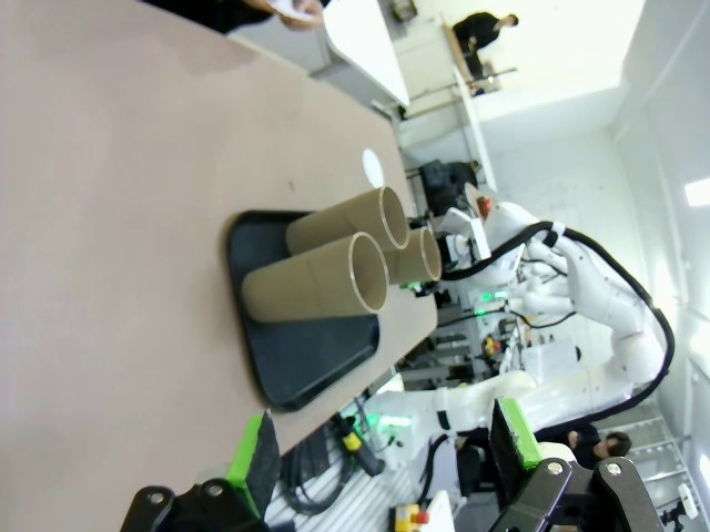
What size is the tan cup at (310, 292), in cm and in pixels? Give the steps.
Actual size ≈ 16.9 cm
Opposite edges: (250, 315), (385, 265)
Apparent size = √((385 − 250)² + (315 − 265)²) = 144 px
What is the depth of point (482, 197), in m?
2.381
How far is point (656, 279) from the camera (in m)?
3.727
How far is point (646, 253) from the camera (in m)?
3.929
